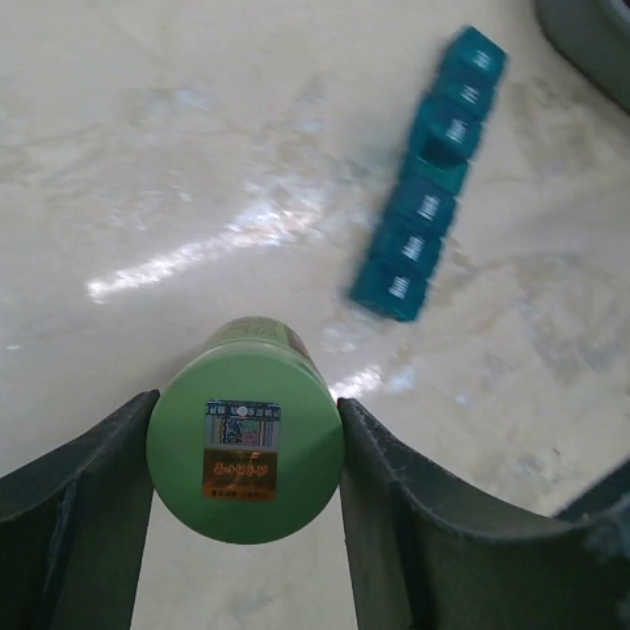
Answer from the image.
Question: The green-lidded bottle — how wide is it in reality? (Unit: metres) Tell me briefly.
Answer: It's about 0.048 metres across.

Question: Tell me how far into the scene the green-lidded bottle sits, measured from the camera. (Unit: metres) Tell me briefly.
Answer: About 0.124 metres.

